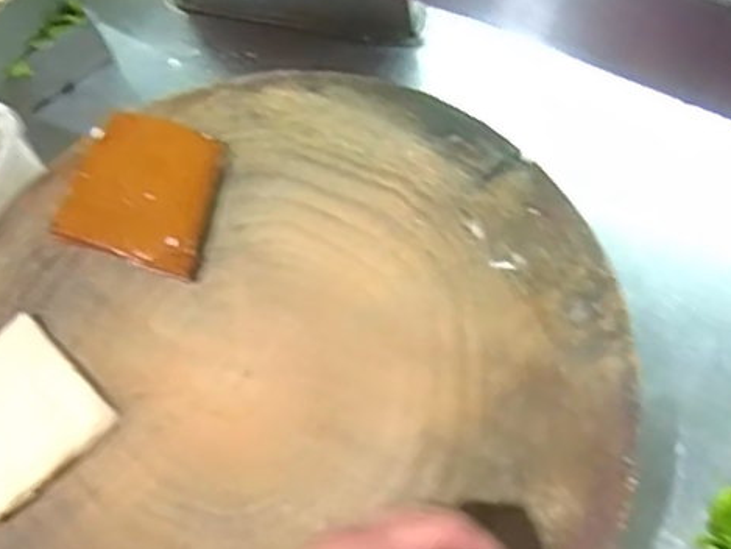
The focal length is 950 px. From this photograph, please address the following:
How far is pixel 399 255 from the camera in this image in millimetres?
637

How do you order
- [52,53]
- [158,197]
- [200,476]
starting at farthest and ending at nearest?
[52,53], [158,197], [200,476]

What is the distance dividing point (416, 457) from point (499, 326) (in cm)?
9.8

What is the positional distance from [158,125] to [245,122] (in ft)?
0.20

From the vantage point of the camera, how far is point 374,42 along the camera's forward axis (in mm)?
809

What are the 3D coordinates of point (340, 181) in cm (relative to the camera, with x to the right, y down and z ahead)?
(-1.7, -6.4, 65.7)

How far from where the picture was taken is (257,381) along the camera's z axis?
61.5 centimetres

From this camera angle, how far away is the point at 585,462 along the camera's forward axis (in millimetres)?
543

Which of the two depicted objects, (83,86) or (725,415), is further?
(83,86)

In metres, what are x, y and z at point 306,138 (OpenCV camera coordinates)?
(-0.041, -0.096, 0.667)

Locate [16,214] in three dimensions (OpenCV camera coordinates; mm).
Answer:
(-244, -42, 674)

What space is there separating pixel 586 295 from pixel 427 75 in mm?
316

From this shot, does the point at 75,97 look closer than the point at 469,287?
No

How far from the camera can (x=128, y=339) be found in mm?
636

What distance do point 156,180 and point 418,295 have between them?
19.8cm

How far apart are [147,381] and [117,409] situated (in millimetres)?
26

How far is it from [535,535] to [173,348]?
0.26m

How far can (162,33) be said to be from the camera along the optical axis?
2.747 feet

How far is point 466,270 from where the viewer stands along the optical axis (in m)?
0.62

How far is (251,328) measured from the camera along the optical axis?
63.3 cm

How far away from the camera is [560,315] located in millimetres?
583

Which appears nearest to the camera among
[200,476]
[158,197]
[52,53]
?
[200,476]

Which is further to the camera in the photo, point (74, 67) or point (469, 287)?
point (74, 67)
